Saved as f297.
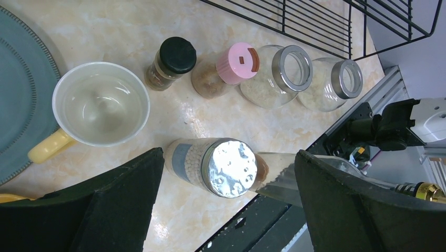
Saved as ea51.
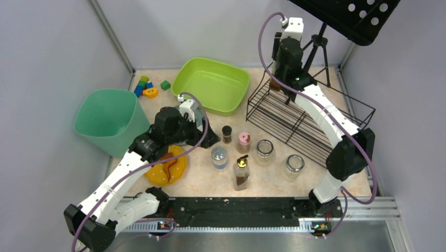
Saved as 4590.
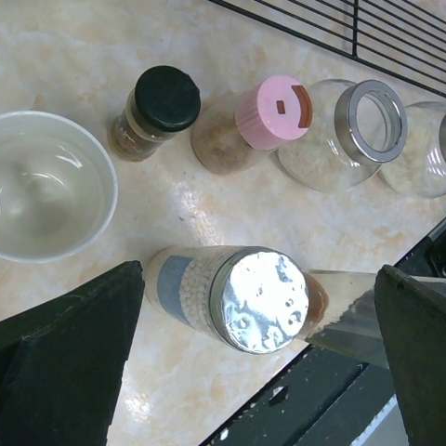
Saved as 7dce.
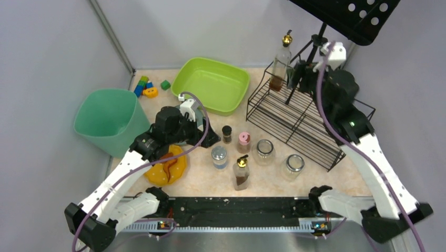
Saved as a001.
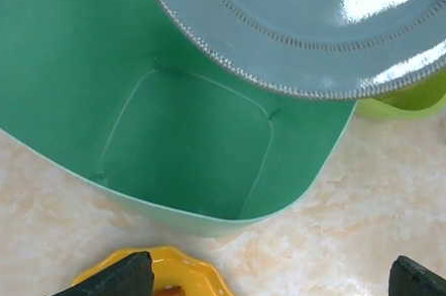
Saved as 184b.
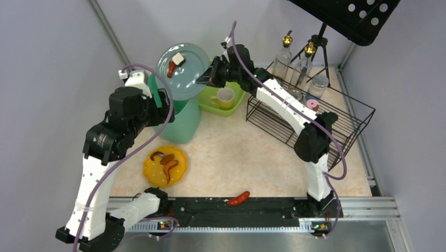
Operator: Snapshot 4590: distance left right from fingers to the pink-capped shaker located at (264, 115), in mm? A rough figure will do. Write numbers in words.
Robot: six millimetres right
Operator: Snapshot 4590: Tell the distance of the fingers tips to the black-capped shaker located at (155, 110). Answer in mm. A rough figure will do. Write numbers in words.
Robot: one hundred thirty-seven millimetres
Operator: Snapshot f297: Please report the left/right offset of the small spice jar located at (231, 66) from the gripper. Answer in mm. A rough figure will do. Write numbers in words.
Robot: six millimetres right
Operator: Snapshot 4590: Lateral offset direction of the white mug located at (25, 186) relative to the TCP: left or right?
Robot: left
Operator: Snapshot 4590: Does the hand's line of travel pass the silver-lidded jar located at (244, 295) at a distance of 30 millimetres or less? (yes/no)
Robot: no
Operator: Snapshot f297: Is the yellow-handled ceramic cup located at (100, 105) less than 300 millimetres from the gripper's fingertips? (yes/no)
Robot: yes
